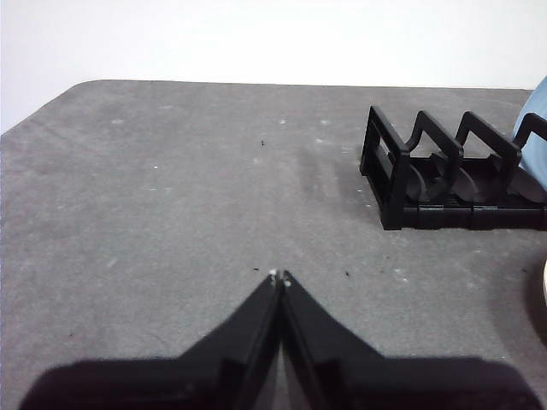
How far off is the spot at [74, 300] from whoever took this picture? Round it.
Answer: In this image, the depth of the spot at [74, 300] is roughly 28 centimetres.
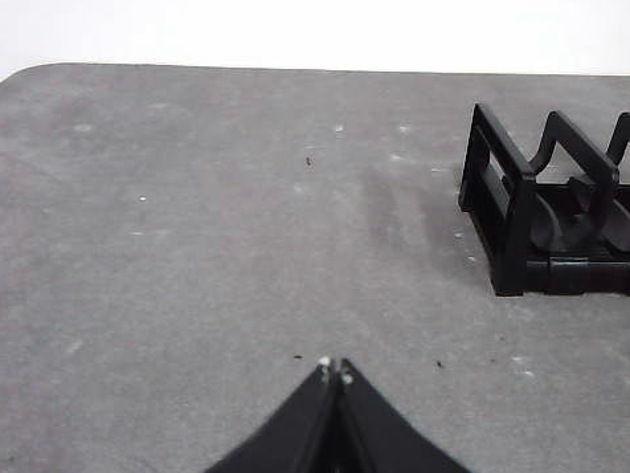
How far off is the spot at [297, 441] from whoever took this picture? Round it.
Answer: In this image, the depth of the spot at [297, 441] is roughly 9 centimetres.
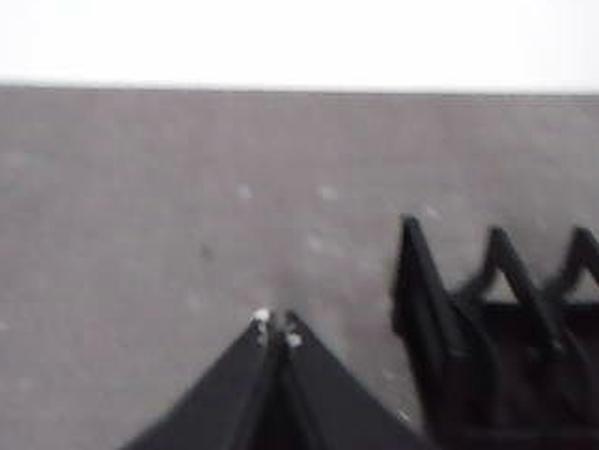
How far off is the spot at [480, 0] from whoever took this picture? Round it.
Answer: In this image, the depth of the spot at [480, 0] is roughly 80 centimetres.
